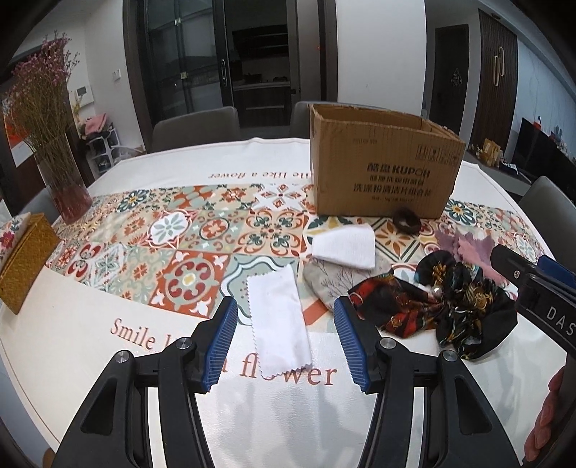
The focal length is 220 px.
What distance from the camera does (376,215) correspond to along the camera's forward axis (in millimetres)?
333

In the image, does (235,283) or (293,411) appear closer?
(293,411)

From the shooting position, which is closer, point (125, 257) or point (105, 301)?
point (105, 301)

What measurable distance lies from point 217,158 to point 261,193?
9.84 inches

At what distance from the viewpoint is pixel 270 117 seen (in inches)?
116.80

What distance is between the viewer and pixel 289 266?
0.264 metres

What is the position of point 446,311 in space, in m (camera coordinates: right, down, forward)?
(0.179, 0.074, 0.191)

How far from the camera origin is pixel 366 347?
3.00 inches

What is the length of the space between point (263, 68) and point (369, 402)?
12.818 feet

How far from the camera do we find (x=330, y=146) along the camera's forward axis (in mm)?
256

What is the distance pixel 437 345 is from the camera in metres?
0.180

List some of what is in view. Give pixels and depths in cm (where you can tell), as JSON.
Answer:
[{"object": "folded white cloth", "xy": [346, 245], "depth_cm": 25.1}, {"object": "brown hair scrunchie", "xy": [406, 221], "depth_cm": 32.4}, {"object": "woven yellow tissue box", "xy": [25, 263]}, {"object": "beige printed cloth", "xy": [331, 279], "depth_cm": 23.9}, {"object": "open cardboard box", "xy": [385, 173], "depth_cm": 27.6}]

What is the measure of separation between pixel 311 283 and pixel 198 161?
0.509 metres

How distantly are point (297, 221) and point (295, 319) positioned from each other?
0.164 m

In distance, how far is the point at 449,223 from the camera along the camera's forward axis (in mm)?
322

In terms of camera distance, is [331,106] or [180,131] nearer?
[331,106]

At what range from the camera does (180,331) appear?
21.4 centimetres

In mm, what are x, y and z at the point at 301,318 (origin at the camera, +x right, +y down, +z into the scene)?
(17, 76, 221)
